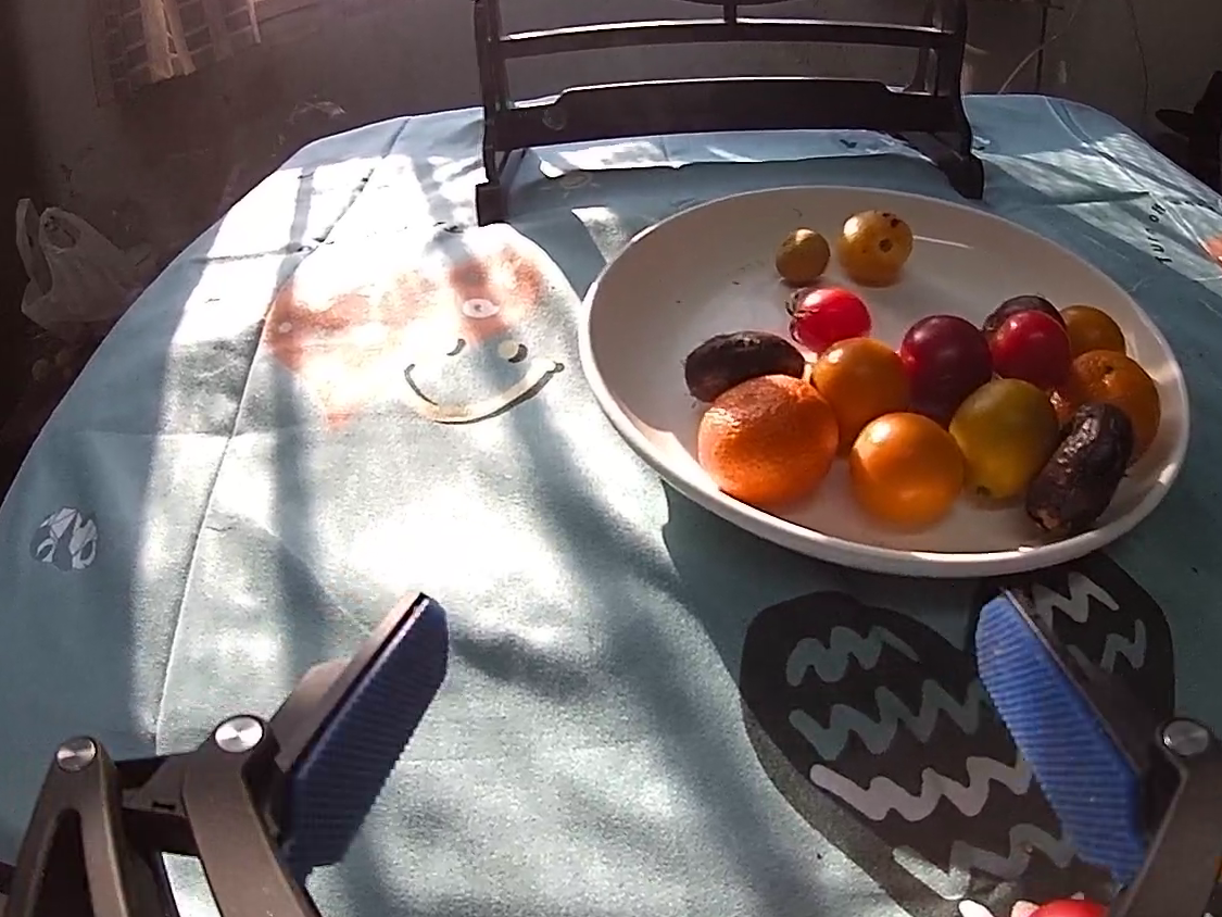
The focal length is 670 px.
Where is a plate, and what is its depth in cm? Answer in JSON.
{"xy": [695, 278], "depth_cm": 32.2}
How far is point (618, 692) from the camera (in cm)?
17.8
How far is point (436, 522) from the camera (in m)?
0.220
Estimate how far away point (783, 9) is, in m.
0.943
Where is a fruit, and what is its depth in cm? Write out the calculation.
Location: (767, 436)
Endpoints: (723, 394), (815, 487)
Span in the image = sqrt((815 - 723)**2 + (487 - 394)**2) = 131 px
Real span ~ 4.1 cm
Distance = focal length * real span / span in the image = 670 * 4.1 / 131 = 21.0 cm
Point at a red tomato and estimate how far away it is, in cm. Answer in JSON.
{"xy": [1027, 348], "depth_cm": 22.1}
